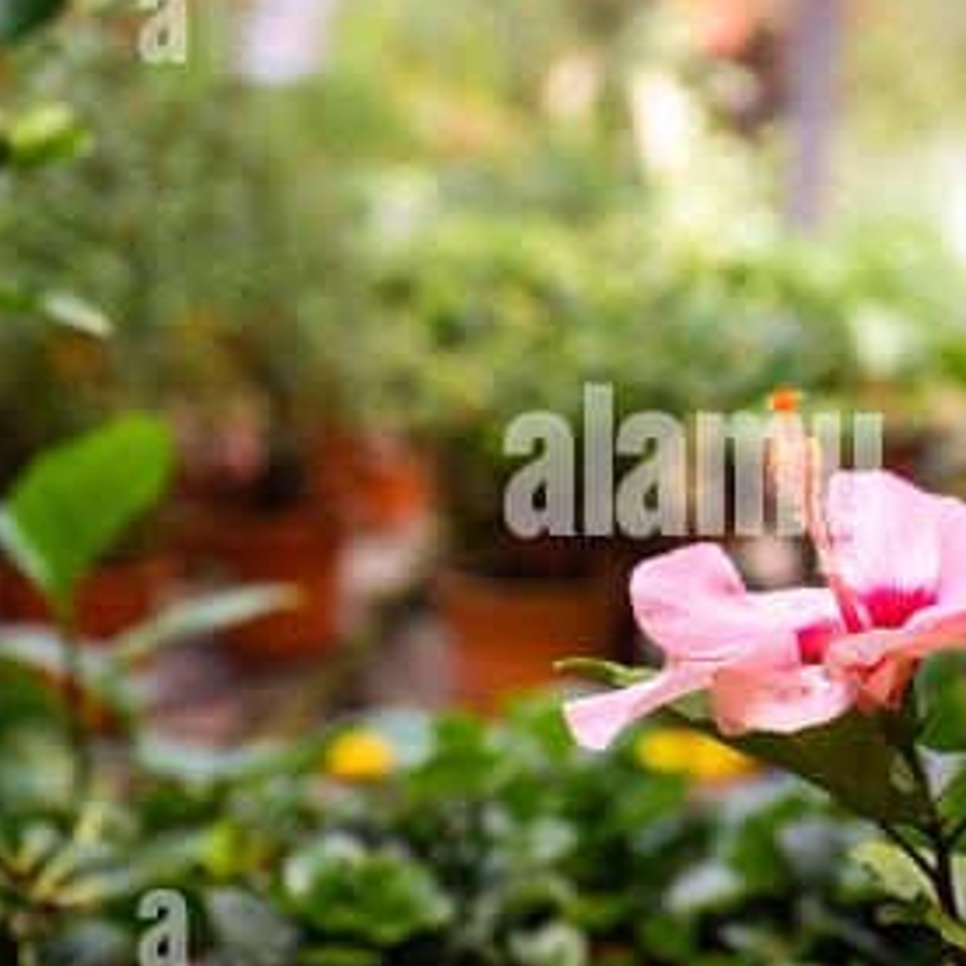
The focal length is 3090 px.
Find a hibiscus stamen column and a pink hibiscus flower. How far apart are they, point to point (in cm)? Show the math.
Hibiscus stamen column: at (806, 495), depth ≈ 69.7 cm
Pink hibiscus flower: at (869, 600), depth ≈ 69.9 cm
Difference across the image ≈ 2.8 cm
Depth difference = 69.9 - 69.7 = 0.2 cm
Straight-line distance = sqrt(difference across the image^2 + depth difference^2) = sqrt(2.8^2 + 0.2^2) = 2.8 cm
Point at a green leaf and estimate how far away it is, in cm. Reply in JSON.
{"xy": [806, 750], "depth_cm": 68.4}
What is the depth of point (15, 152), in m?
0.901
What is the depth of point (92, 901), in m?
1.006
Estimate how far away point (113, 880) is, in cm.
100.3
